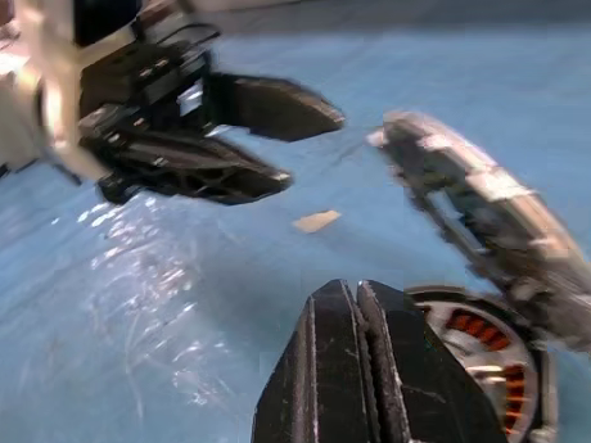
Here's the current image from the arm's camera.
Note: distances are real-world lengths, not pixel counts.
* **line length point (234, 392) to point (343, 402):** 7.4 inches
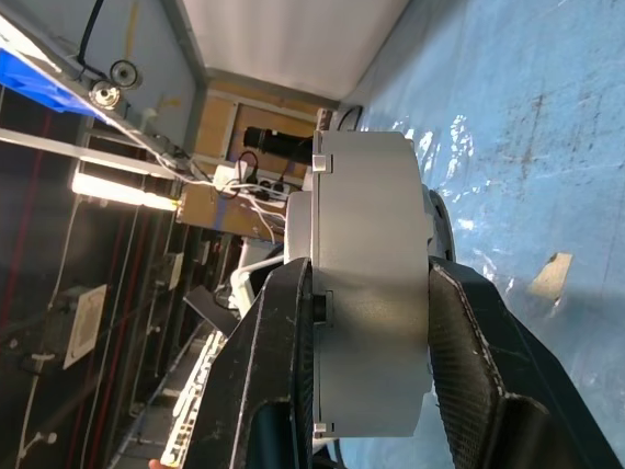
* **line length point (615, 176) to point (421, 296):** 6.5 inches
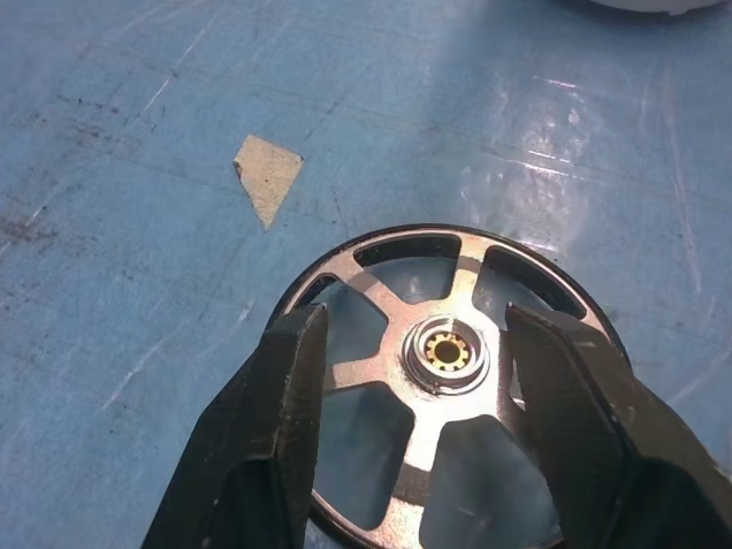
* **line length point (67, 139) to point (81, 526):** 5.4 inches
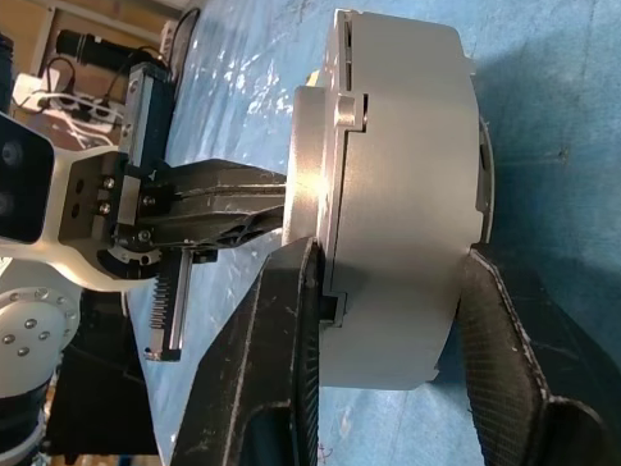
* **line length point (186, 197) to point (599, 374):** 6.0 inches
